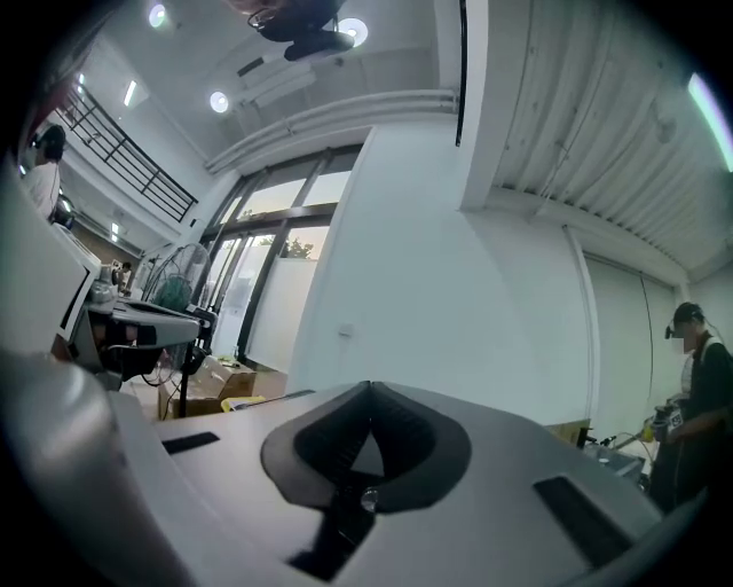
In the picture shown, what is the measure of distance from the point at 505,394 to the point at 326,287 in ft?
5.310

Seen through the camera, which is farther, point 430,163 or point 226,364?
point 430,163

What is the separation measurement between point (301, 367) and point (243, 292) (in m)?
1.699

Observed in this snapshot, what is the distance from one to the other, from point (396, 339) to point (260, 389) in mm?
1597

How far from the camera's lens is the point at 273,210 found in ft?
8.825

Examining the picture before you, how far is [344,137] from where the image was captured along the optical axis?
110.71 inches

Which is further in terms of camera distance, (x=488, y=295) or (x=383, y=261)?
(x=383, y=261)

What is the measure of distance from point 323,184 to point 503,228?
2796 millimetres

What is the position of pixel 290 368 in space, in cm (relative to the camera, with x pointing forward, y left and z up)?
(128.5, 65.2, -60.4)

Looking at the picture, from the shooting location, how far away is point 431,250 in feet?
4.493

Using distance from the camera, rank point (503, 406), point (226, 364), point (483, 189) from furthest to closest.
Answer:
point (226, 364), point (483, 189), point (503, 406)

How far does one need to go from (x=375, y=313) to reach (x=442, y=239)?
0.867 metres

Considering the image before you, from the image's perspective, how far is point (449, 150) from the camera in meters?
1.793

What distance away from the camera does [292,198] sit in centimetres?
268.5

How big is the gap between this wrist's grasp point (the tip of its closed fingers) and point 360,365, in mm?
1192

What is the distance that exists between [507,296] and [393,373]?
1046 mm

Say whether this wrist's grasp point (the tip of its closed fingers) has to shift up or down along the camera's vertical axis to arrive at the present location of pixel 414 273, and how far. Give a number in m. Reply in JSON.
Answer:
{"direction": "up", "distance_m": 0.231}

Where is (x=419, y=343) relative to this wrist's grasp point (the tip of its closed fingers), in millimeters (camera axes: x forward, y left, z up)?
(1055, -365, -284)

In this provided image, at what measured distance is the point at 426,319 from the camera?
3.950 feet

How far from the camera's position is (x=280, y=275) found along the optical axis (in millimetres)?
2129

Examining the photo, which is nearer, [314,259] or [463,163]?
[463,163]

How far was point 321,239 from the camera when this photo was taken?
2174 millimetres

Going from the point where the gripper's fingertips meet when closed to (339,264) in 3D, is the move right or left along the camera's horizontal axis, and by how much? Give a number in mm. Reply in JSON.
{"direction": "left", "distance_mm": 259}

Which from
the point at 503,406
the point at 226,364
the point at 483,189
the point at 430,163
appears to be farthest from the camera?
the point at 430,163

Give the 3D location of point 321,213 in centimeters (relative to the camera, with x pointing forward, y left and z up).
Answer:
(222.0, 66.9, 114.7)

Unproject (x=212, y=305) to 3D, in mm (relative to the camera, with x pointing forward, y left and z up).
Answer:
(2249, 2587, -163)

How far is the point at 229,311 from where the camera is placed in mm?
2147
